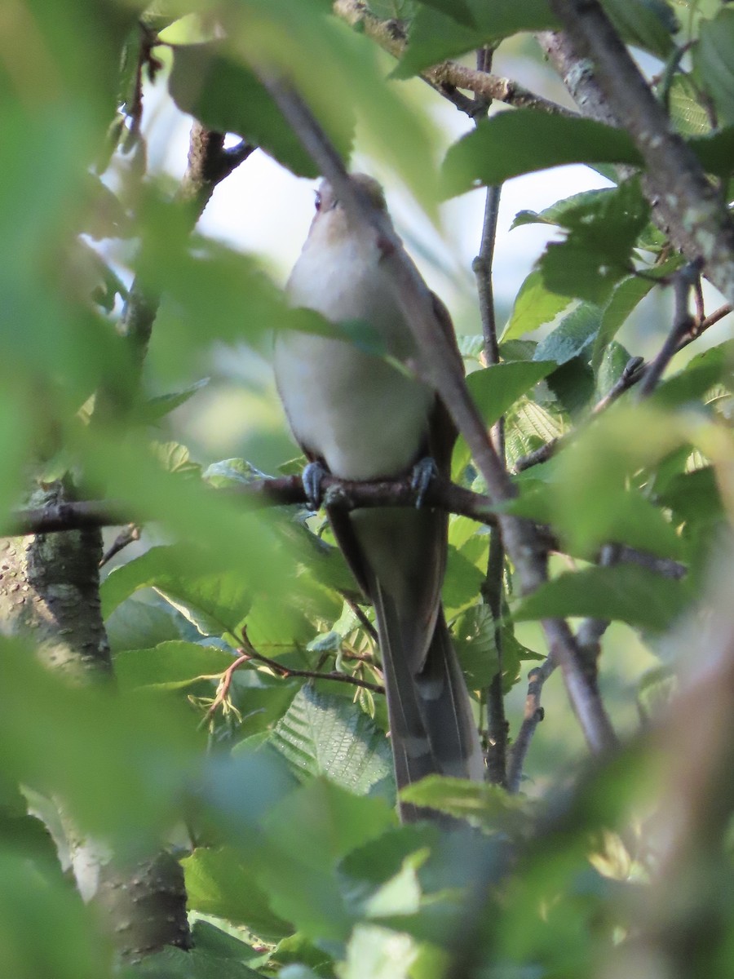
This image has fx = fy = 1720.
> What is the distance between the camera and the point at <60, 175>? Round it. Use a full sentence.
From the lens, the point at <60, 175> is about 37cm away.
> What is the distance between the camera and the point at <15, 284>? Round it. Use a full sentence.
From the lens, the point at <15, 284> is about 37cm away.
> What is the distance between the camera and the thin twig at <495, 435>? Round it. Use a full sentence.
From the lens, the thin twig at <495, 435> is about 74cm away.
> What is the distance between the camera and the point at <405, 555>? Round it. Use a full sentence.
From the lens, the point at <405, 555> is about 92cm away.
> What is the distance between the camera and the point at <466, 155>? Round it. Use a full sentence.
From the lens, the point at <466, 155> is about 49cm away.
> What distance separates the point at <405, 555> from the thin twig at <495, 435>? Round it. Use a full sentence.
The estimated distance from the thin twig at <495, 435> to the point at <405, 555> is 19cm.
